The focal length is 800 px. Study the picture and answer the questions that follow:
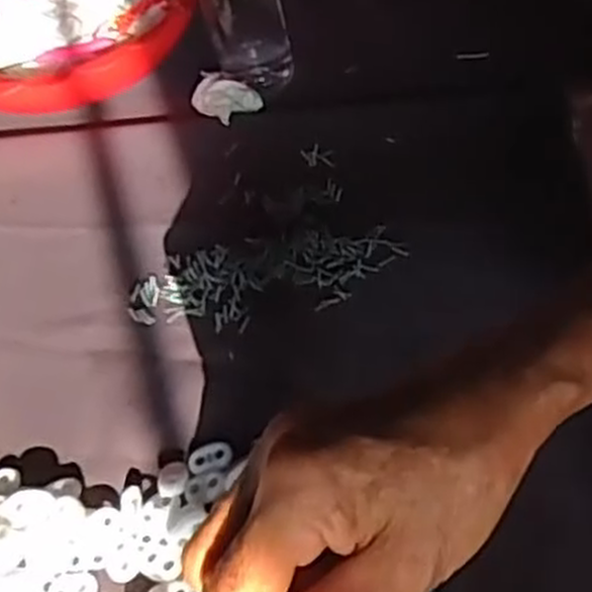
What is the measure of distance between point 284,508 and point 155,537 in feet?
0.689

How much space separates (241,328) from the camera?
0.493 meters

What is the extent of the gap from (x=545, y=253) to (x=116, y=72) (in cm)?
33.2

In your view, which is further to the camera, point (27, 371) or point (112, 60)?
point (112, 60)

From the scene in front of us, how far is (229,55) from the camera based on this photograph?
0.645m

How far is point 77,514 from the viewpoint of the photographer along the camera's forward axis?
438 mm

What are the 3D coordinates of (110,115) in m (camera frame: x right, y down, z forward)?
(-0.146, -0.145, 0.656)

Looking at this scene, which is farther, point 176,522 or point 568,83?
point 568,83

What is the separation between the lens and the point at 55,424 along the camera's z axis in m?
0.484

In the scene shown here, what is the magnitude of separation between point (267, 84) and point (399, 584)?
0.475m

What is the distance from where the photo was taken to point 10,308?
54.0 centimetres

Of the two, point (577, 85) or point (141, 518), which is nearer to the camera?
point (141, 518)

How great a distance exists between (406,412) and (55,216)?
393 mm

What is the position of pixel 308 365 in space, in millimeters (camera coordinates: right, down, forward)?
(9, 38, 468)

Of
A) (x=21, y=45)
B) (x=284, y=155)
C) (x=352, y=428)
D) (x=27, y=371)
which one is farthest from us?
(x=21, y=45)

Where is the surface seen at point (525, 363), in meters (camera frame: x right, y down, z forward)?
(0.076, 0.022, 0.264)

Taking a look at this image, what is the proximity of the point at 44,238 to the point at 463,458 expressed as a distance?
40.0 cm

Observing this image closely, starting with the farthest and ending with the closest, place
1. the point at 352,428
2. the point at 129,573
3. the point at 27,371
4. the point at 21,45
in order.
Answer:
the point at 21,45 > the point at 27,371 > the point at 129,573 > the point at 352,428

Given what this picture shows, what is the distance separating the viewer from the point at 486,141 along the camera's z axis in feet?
1.638

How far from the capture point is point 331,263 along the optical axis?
1.666ft

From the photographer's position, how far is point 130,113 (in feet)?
2.135

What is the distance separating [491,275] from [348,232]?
9.9cm

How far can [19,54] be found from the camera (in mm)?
680
